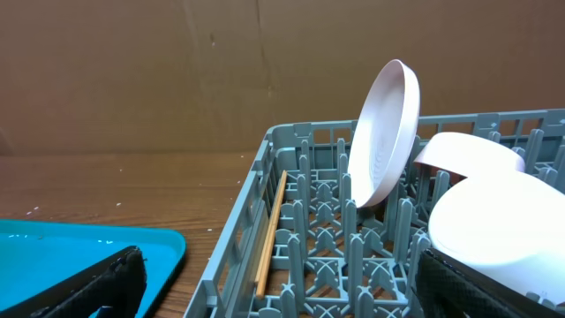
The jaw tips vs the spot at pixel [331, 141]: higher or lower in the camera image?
In the camera image, the jaw tips appear lower than the spot at pixel [331, 141].

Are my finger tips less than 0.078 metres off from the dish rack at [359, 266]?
no

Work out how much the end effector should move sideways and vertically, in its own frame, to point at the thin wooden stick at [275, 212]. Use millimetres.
It's 7 millimetres to the left and 155 millimetres down in the gripper's frame.

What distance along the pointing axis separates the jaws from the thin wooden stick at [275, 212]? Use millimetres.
247 millimetres from the fingertips.

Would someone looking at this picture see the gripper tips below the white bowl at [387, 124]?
Yes.

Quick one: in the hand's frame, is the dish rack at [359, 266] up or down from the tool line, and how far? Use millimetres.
The gripper's vertical error to the dish rack at [359, 266], expressed in its own frame, is 116 millimetres down.

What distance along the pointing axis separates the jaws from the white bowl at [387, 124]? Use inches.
I'd say 12 inches.

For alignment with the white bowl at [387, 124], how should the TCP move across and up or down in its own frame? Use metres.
The alignment correction needed for the white bowl at [387, 124] in the gripper's own frame is 0.14 metres to the right and 0.05 metres down.

